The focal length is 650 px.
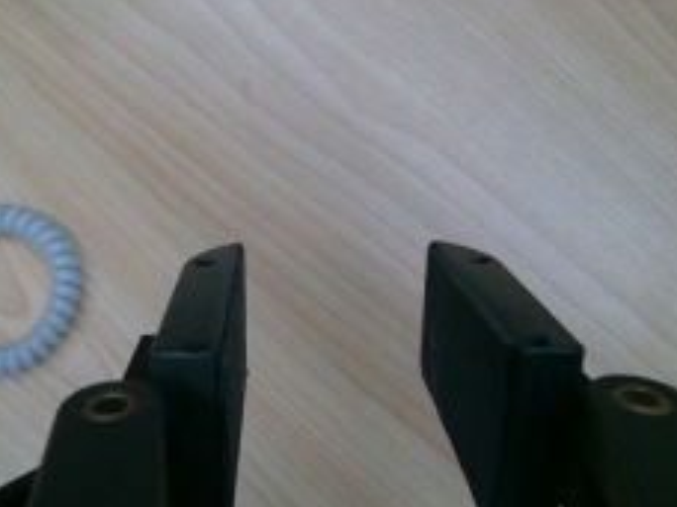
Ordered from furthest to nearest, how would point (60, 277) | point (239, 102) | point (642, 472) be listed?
point (239, 102)
point (60, 277)
point (642, 472)

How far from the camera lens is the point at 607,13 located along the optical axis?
0.765 ft

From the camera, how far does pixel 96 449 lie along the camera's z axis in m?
0.060

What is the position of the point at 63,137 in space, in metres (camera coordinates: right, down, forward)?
(-0.091, -0.038, 0.206)

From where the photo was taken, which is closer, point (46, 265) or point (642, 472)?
point (642, 472)

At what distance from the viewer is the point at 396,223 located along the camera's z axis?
0.698 ft

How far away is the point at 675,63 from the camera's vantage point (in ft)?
0.765

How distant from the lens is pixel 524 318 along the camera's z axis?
8.0cm

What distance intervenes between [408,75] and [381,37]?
0.65 inches

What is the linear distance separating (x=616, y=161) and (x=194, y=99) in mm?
143

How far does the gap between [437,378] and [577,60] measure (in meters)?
0.169

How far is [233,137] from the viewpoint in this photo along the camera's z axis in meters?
0.211

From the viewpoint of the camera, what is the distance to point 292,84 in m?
0.217

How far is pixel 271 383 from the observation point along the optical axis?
20.1 cm

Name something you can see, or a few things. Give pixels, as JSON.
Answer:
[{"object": "ring", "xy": [1, 289]}]

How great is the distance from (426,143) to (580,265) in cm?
6.4

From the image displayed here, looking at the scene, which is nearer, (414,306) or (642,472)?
(642,472)

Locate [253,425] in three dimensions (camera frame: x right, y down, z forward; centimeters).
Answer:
(-2.6, 5.3, 19.8)
